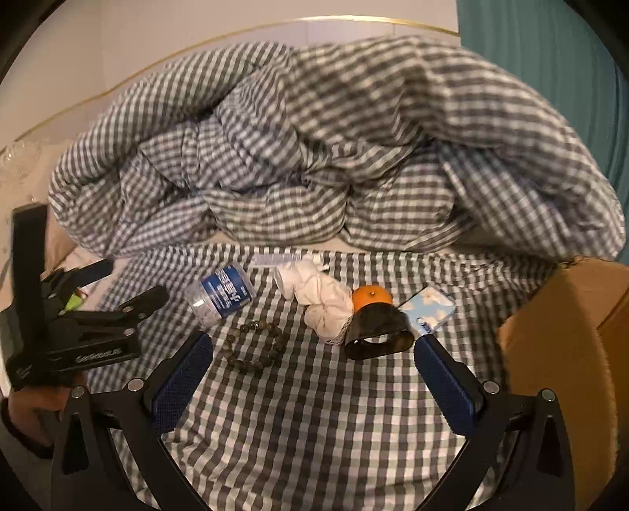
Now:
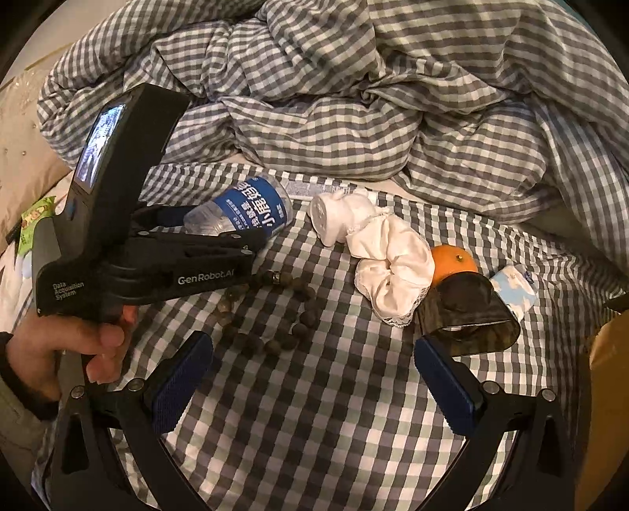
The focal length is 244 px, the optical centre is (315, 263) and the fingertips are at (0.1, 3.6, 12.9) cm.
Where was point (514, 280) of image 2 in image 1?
[430, 298]
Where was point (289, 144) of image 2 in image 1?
[254, 227]
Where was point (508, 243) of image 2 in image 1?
[431, 268]
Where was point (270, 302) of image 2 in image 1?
[255, 340]
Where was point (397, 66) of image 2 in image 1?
[321, 152]
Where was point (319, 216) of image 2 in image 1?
[279, 280]
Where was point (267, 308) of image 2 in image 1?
[253, 344]
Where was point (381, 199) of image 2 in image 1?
[325, 257]
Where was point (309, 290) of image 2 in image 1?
[278, 329]
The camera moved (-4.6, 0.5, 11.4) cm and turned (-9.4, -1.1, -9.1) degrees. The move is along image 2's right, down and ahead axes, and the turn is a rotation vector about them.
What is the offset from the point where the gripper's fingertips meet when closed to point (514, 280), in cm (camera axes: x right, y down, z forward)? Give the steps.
In image 1: (430, 298)
Lens distortion: too large to triangulate
Estimated depth ≈ 17.9 cm
Right of the camera ≈ 19.6 cm
Down from the camera ≈ 1.7 cm
Offset = (right, down, depth) - fingertips = (19.6, 1.7, 17.9) - (0.1, 3.6, 12.9) = (19.5, -1.9, 5.0) cm
Between the fingers? no
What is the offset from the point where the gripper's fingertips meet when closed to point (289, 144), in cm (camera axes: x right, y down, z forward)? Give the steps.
In image 1: (254, 227)
Lens distortion: too large to triangulate
Estimated depth ≈ 26.6 cm
Right of the camera ≈ -3.1 cm
Down from the camera ≈ -14.3 cm
Offset = (right, down, depth) - fingertips = (-3.1, -14.3, 26.6) - (0.1, 3.6, 12.9) = (-3.2, -17.9, 13.7) cm
Between the fingers? no
